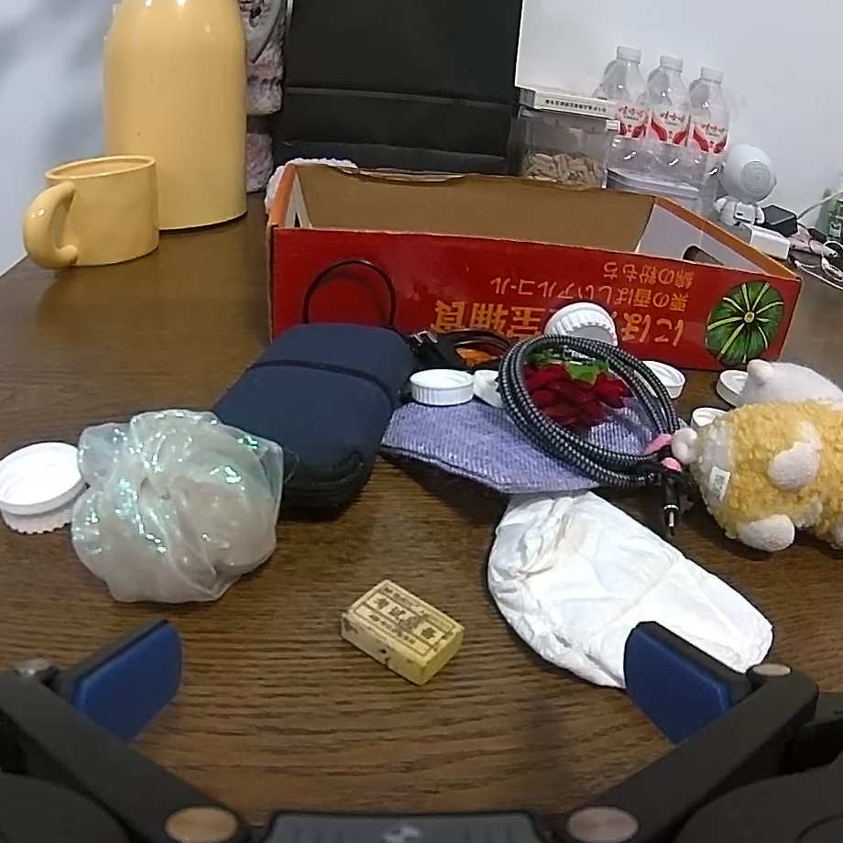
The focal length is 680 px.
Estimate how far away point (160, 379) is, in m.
0.338
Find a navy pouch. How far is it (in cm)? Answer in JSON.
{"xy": [312, 400], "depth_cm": 26.6}
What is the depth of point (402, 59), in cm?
64.7
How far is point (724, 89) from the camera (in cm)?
75.9
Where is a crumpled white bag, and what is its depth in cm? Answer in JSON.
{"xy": [615, 584], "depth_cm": 22.0}
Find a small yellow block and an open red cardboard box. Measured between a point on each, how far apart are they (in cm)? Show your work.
Small yellow block: at (401, 631), depth ≈ 19.5 cm
Open red cardboard box: at (523, 290), depth ≈ 36.1 cm
Difference across the image ≈ 15.9 cm
Depth difference = 36.1 - 19.5 = 16.6 cm
Total distance = √(difference across the image² + depth difference²) = √(15.9² + 16.6²) = 23.0 cm
